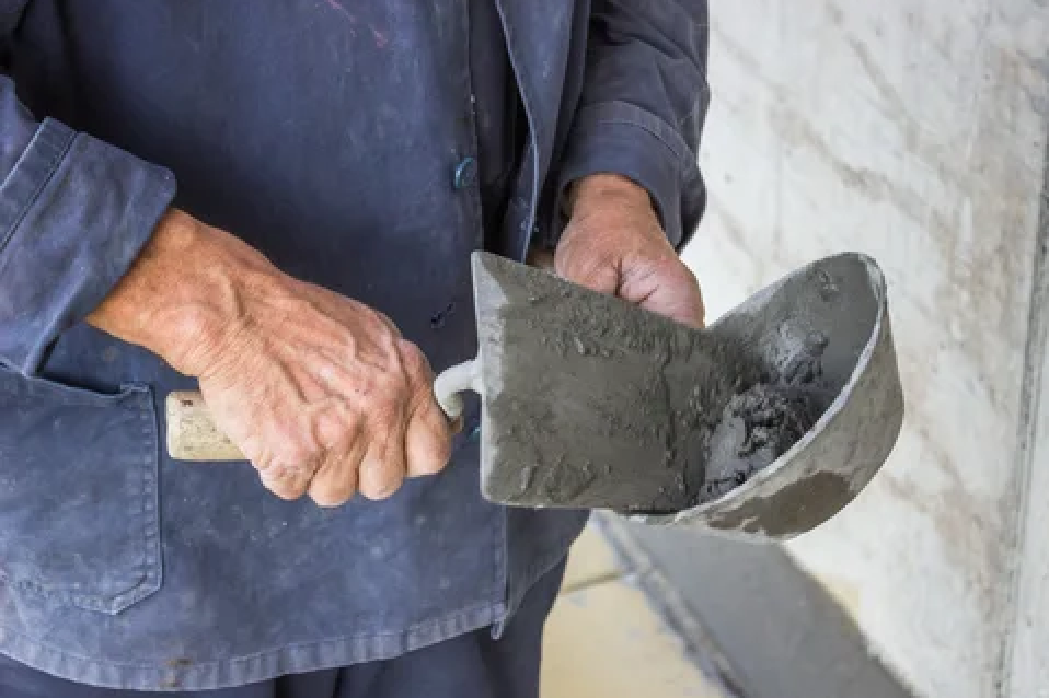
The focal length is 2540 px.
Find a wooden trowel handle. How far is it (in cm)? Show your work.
Pixel: (217, 445)
Edges: (165, 436), (480, 386)
Size in pixels = sqrt((480 - 165)^2 + (436 - 386)^2) = 319 px
Real size: about 14.0 cm
Distance from the camera = focal length * real size / size in pixels = 2540 * 14.0 / 319 = 111.5 cm
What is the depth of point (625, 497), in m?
1.129
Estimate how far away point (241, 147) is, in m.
1.161
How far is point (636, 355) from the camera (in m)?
1.140
